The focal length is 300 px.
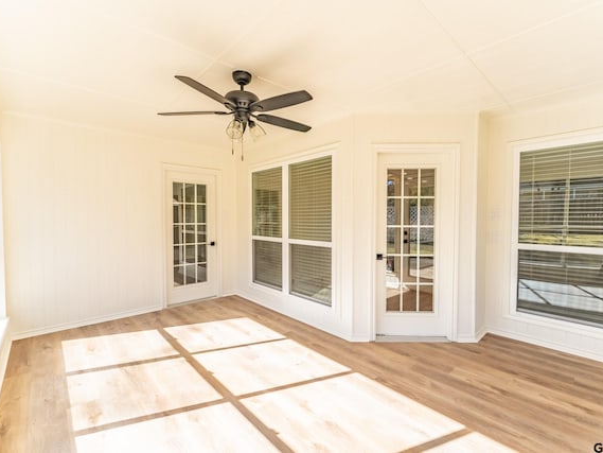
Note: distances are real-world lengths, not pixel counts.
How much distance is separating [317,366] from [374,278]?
3.67 ft

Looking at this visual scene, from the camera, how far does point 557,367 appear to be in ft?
8.55

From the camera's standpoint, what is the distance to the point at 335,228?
3.49 metres

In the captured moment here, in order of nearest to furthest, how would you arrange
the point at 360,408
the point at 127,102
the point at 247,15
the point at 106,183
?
the point at 247,15
the point at 360,408
the point at 127,102
the point at 106,183

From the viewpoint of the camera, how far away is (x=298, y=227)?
4.05m

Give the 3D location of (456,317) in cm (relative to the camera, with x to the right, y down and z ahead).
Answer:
(167, 98, 317)

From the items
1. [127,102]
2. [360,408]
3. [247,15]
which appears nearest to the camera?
[247,15]

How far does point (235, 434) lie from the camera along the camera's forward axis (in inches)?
73.1

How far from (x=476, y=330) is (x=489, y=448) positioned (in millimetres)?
1705

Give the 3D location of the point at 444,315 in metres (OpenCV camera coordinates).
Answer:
(1.58, 0.98, 3.25)

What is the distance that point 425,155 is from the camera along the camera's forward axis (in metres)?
3.21

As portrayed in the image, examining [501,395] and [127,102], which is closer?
[501,395]

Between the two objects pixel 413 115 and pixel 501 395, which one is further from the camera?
pixel 413 115

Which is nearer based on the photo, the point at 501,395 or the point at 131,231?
the point at 501,395

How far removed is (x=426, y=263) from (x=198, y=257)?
11.1 ft

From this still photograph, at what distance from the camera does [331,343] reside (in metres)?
3.19

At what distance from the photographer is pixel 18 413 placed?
2071 millimetres

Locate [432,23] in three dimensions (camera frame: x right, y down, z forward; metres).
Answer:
(0.77, -1.19, 1.73)

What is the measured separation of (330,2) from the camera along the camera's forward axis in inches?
61.9

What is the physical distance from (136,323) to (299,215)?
8.08ft

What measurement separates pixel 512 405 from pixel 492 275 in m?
1.64

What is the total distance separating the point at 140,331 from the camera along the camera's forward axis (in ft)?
11.5

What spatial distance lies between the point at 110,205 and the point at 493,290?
479 cm
